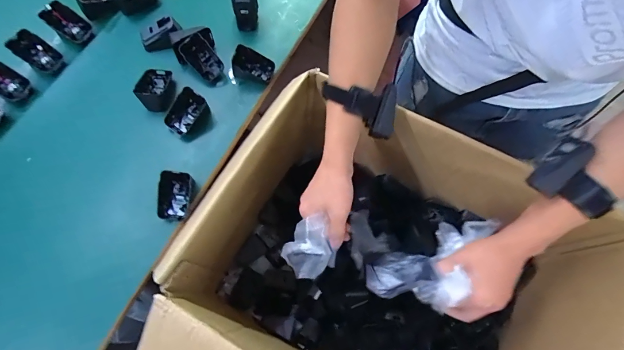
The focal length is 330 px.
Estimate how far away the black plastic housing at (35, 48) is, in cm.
53.9
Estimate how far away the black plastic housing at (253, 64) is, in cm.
55.4
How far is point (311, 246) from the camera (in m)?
0.407
